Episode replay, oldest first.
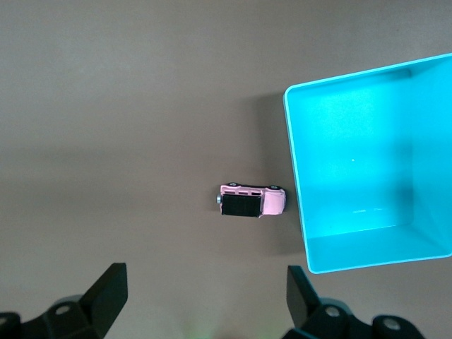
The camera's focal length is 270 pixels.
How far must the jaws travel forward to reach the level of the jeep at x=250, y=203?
32.9 cm

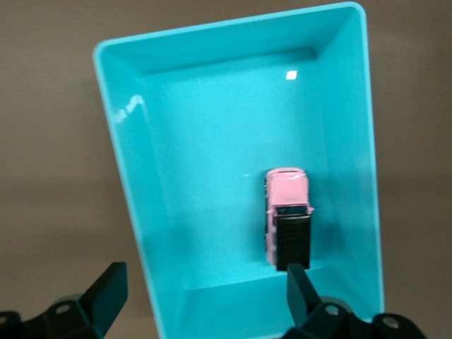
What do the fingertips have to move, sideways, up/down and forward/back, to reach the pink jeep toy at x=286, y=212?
right 6.7 cm, then up 1.0 cm, then forward 9.4 cm

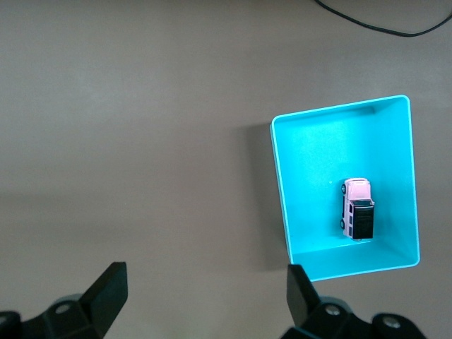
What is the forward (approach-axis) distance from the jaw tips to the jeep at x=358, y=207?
34.9 cm

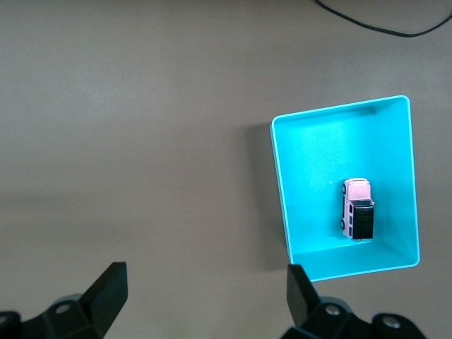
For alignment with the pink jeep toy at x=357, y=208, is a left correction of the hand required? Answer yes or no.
no

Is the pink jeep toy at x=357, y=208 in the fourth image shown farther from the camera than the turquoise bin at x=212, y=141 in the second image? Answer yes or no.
yes

